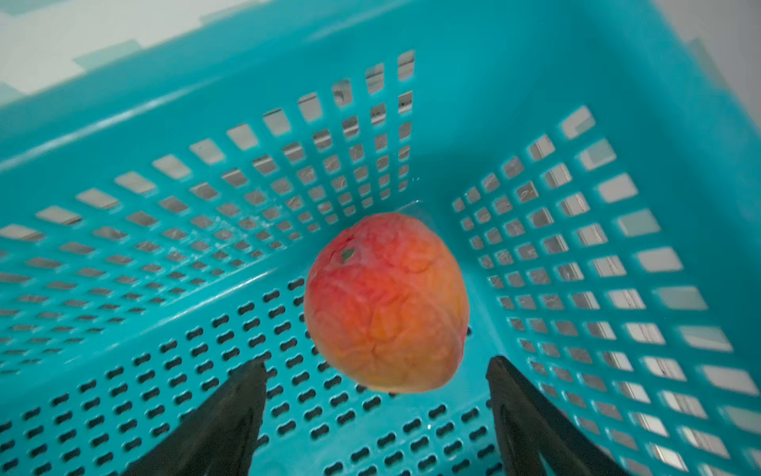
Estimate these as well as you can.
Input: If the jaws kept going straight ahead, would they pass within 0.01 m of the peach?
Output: no
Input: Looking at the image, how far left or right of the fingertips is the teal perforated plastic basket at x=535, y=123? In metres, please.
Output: right: 0.056 m
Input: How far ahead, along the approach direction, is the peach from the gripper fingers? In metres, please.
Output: 0.007 m
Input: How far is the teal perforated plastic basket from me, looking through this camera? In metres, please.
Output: 0.094 m
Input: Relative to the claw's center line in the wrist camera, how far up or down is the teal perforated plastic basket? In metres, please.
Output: up: 0.077 m
